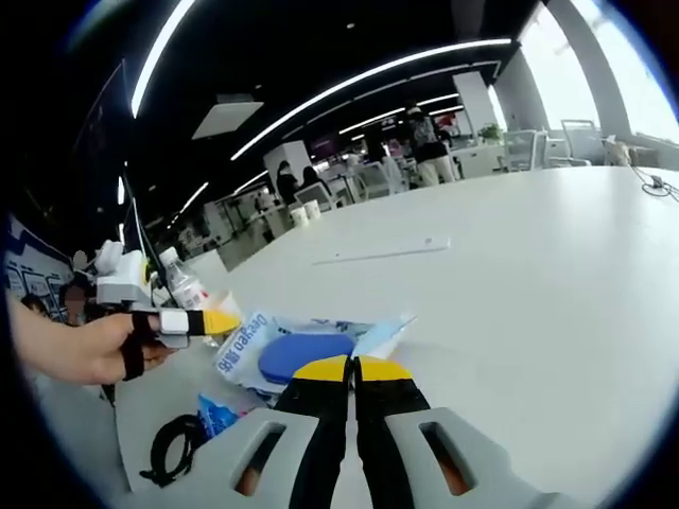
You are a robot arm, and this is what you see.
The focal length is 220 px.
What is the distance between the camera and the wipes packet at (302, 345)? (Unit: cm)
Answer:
I'd estimate 22.0 centimeters.
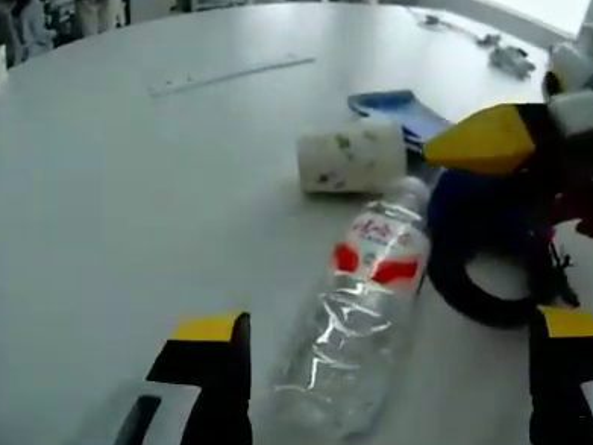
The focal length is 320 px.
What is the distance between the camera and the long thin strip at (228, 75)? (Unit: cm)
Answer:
I'd estimate 45.5 centimeters.
